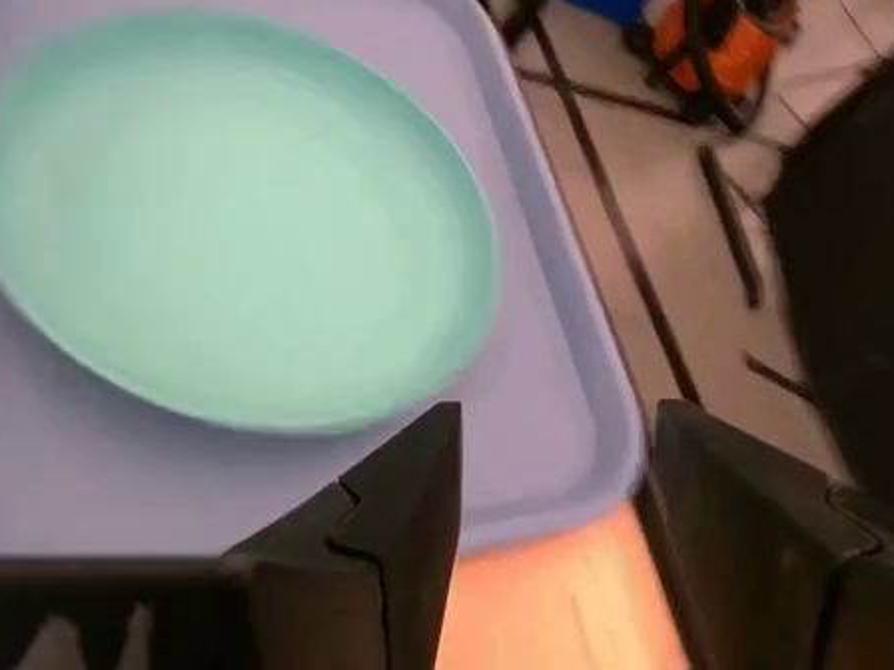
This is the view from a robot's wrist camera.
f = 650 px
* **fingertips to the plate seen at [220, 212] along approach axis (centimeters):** 23.2
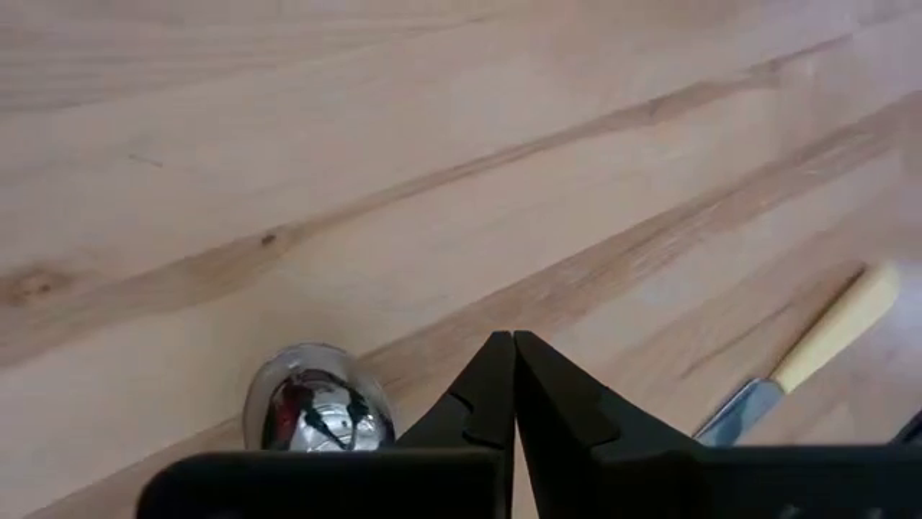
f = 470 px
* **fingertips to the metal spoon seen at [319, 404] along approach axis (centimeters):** 0.7
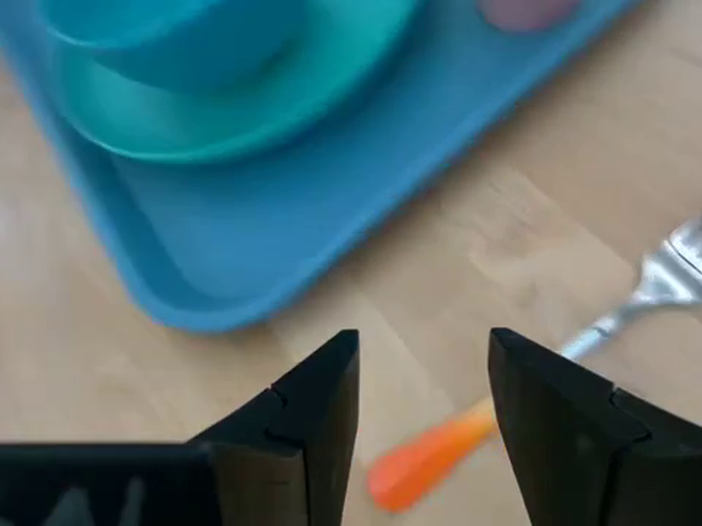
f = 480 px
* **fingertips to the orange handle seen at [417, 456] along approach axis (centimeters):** 5.7
